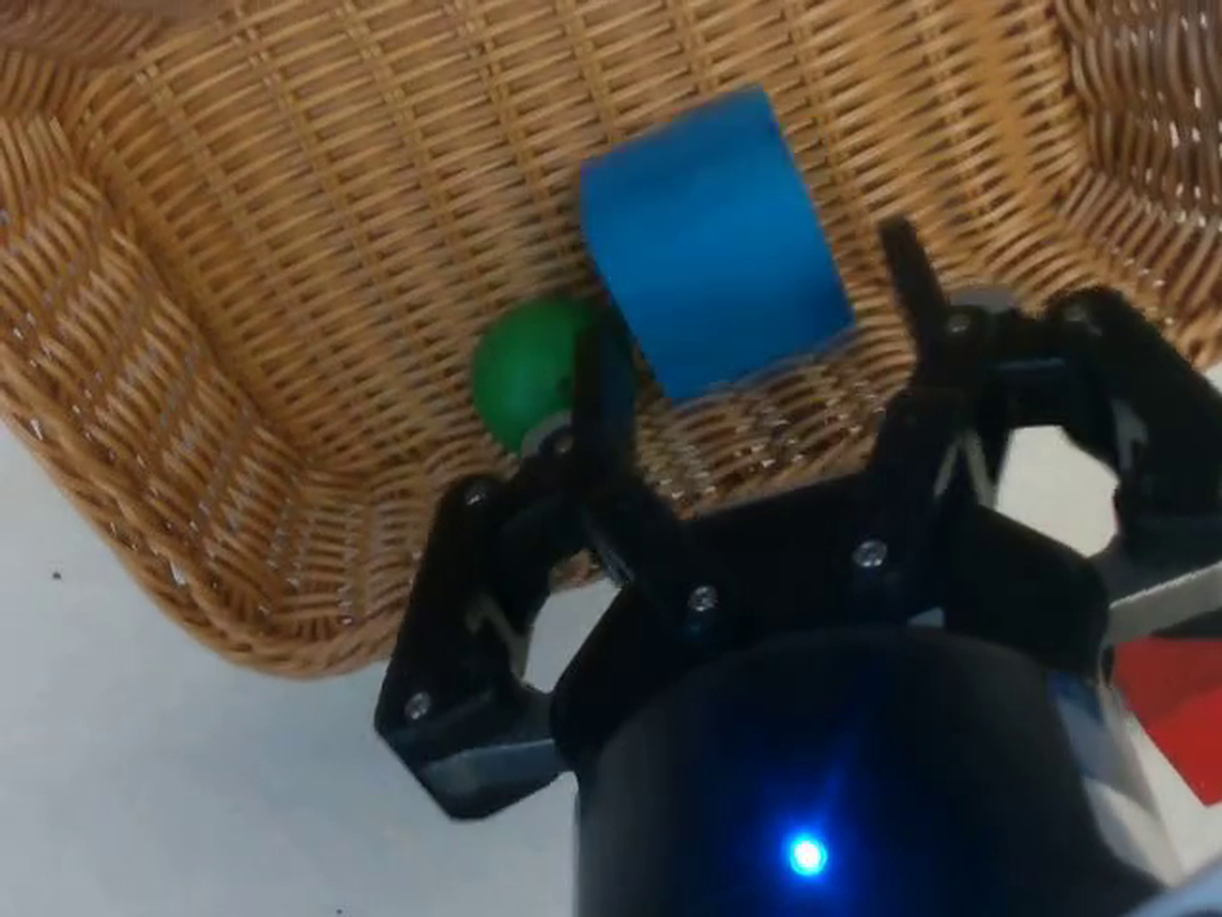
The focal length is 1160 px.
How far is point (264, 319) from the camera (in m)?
0.321
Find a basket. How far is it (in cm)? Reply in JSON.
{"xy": [277, 209], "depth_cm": 30.4}
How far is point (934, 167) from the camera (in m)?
0.304
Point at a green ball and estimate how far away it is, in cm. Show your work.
Position in the image: (527, 348)
Endpoints: (505, 445), (544, 299)
Size in pixels = √((544 - 505)² + (445 - 299)²) = 151 px
True size ≈ 3.9 cm
Distance = focal length · true size / size in pixels = 1160 · 3.9 / 151 = 30.0 cm
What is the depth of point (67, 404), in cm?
28.3
